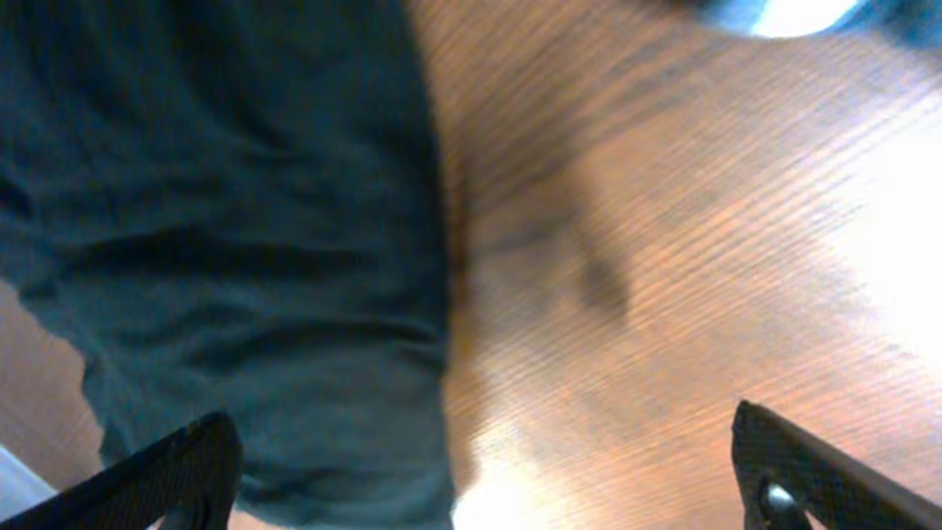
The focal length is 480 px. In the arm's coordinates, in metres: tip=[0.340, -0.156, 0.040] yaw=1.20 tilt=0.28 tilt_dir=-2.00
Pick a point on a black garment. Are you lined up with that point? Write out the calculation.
Black garment: at (224, 234)
Where the gripper would land: (513, 319)
Gap right in the image ≈ -0.090 m
Gap up in the image ≈ 0.019 m
Image right, in the arm's axes = (cos(yaw), sin(yaw)) = (cos(1.20), sin(1.20)) = (0.362, 0.932)
Image up, in the arm's axes = (-sin(yaw), cos(yaw)) = (-0.932, 0.362)
Move = gap right * image right + gap up * image up = -0.090 * (0.362, 0.932) + 0.019 * (-0.932, 0.362) = (-0.050, -0.077) m
Target = tip + move = (0.340, -0.156) + (-0.050, -0.077) = (0.290, -0.233) m
Distance to move = sqrt((-0.050)^2 + (-0.077)^2) = 0.092 m
Lined up (within 0.02 m)? 0.092 >= 0.02, so no
